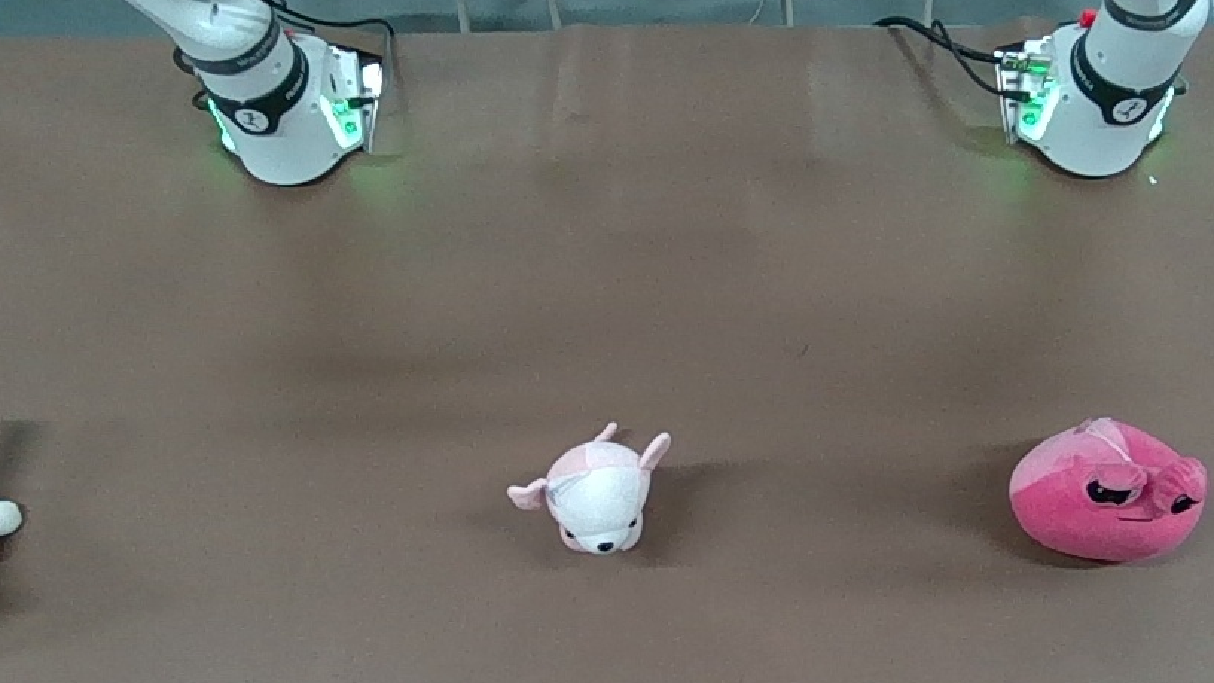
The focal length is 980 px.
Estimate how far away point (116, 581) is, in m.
1.109
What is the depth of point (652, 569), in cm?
110.2
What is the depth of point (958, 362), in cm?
118.5
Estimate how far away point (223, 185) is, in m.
1.300
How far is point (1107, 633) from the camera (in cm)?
106.6
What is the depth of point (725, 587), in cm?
109.3
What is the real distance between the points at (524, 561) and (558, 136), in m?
0.581
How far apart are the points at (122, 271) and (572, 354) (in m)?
0.592
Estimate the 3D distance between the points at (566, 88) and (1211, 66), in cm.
87.9
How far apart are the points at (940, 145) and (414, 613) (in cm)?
90.1
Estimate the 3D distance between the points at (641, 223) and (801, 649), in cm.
57.4
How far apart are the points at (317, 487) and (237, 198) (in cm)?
43.6
